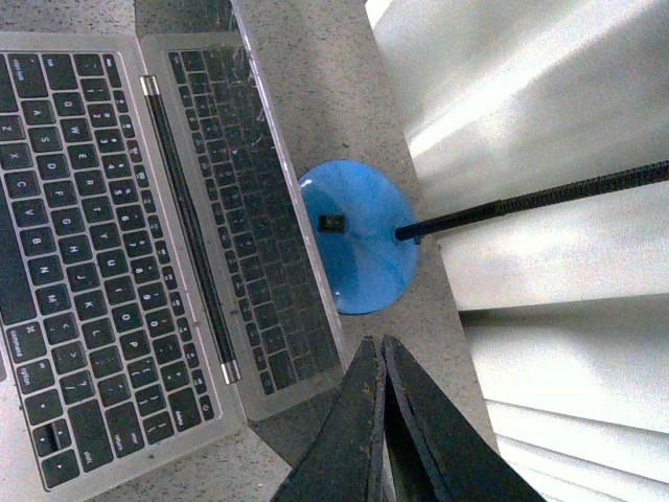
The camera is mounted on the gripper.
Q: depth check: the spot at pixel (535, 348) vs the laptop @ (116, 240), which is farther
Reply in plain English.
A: Between the spot at pixel (535, 348) and the laptop @ (116, 240), the one lying at greater depth is the spot at pixel (535, 348).
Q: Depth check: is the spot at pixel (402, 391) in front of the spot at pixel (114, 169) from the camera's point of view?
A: yes
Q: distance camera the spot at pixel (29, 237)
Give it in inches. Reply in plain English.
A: The spot at pixel (29, 237) appears at a camera distance of 10.2 inches.
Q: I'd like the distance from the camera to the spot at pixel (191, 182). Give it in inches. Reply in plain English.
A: The distance between the lens and the spot at pixel (191, 182) is 12.6 inches.
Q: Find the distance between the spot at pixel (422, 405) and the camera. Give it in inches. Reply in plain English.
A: Seen from the camera, the spot at pixel (422, 405) lies at a depth of 2.9 inches.
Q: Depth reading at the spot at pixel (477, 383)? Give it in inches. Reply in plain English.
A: The z-distance from the camera to the spot at pixel (477, 383) is 16.7 inches.
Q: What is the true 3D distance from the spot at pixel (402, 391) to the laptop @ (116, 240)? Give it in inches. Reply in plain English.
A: In the real scene, the spot at pixel (402, 391) and the laptop @ (116, 240) are separated by 10.4 inches, point to point.
